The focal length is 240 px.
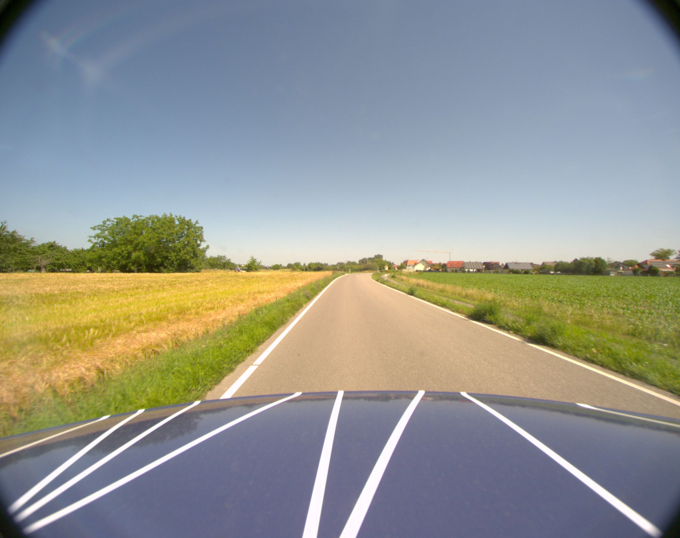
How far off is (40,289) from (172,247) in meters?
22.4

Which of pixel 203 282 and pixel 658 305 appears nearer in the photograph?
pixel 658 305

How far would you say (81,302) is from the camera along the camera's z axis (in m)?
12.7

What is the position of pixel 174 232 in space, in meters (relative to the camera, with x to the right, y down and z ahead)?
(-26.39, -6.24, 37.69)

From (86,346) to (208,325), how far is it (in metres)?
2.51

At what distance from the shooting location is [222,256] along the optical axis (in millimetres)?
69248

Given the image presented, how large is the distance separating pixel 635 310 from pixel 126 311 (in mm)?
30023

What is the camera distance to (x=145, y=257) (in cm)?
3713

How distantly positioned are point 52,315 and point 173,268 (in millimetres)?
34298

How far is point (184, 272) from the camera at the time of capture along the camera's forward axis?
132ft

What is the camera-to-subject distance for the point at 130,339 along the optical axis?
5.80m

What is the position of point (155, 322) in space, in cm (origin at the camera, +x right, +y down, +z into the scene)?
(-585, 160, 751)

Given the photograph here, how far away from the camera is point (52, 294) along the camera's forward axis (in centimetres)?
1496

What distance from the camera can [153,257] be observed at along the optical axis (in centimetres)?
4464

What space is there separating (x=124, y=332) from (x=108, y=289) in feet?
58.0

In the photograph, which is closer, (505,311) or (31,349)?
(31,349)

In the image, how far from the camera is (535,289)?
2864 centimetres

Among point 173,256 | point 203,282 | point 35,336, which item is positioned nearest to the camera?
point 35,336

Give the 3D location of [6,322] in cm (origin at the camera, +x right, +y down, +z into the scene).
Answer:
(-1144, 175, 817)

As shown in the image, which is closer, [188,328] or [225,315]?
[188,328]

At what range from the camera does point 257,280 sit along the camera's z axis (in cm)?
3148

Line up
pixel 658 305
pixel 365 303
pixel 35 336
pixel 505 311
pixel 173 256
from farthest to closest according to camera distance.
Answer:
pixel 173 256 > pixel 658 305 > pixel 505 311 > pixel 365 303 > pixel 35 336

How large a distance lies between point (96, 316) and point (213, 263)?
226ft
